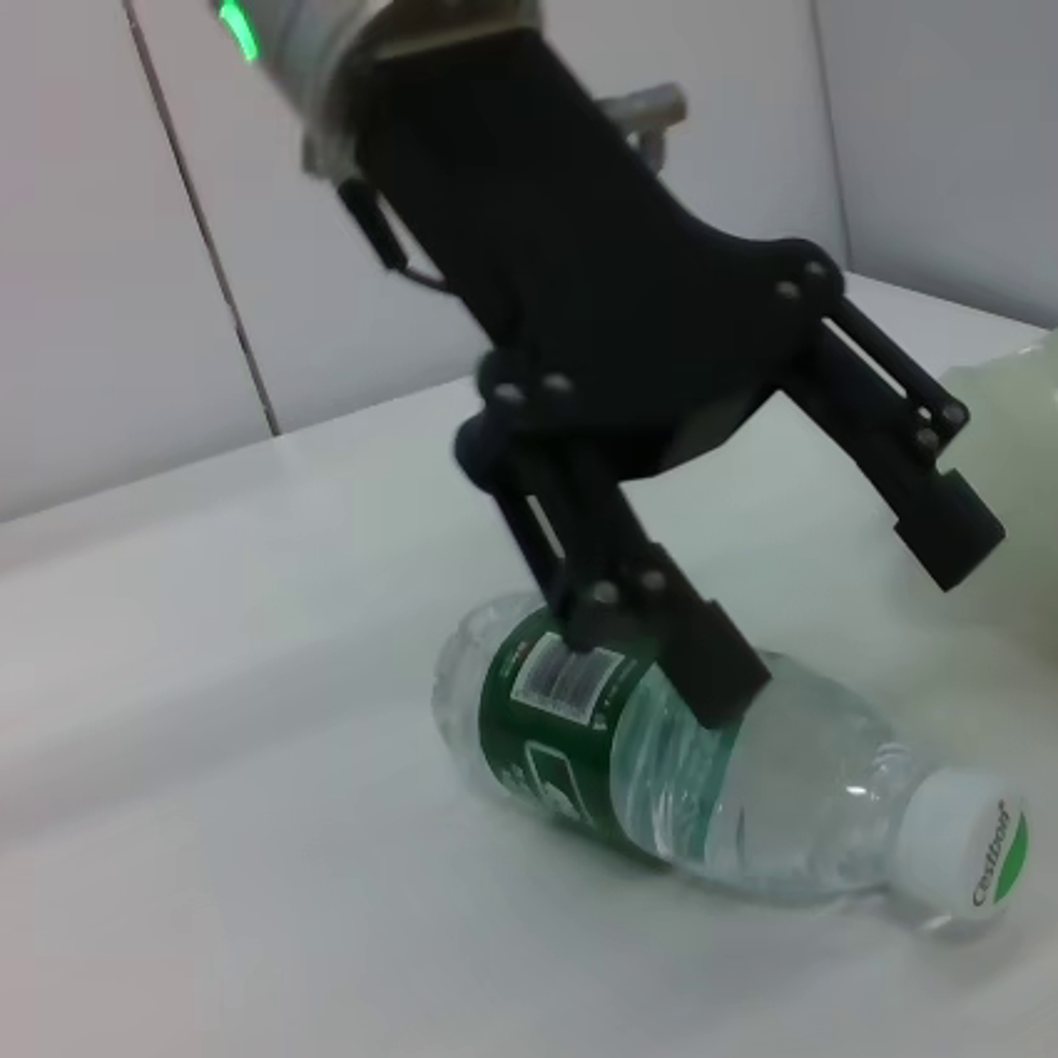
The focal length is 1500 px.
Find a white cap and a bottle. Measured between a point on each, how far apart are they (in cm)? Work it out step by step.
White cap: pixel (962, 840), depth ~ 33.0 cm
Bottle: pixel (802, 802), depth ~ 35.8 cm
Difference in the image plane ~ 3.3 cm
Depth difference = 35.8 - 33.0 = 2.8 cm
Straight-line distance = sqrt(difference in the image plane**2 + depth difference**2) = sqrt(3.3**2 + 2.8**2) = 4.3 cm
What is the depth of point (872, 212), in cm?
90.4
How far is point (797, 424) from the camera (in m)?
0.69
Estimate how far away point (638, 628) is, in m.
0.31
